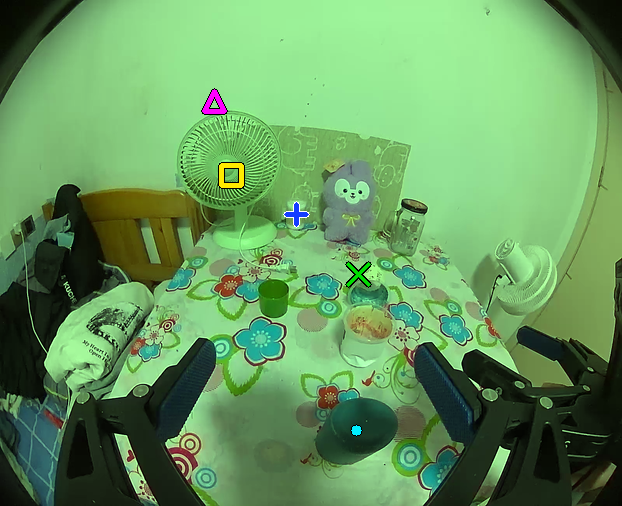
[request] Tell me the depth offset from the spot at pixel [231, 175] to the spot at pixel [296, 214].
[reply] Compared with the spot at pixel [231, 175], the spot at pixel [296, 214] is farther from the lens by 0.234 m.
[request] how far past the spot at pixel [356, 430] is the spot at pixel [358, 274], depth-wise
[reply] Along the depth axis, the spot at pixel [358, 274] lies beyond the spot at pixel [356, 430] by 0.273 m.
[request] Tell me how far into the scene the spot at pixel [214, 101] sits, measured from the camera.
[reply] From the lens, the spot at pixel [214, 101] is about 0.489 m away.
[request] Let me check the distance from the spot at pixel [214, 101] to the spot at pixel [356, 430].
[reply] Going straight from the spot at pixel [214, 101] to the spot at pixel [356, 430] covers 0.743 m.
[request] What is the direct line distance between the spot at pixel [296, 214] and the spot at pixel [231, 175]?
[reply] A straight line from the spot at pixel [296, 214] to the spot at pixel [231, 175] would be 0.261 m long.
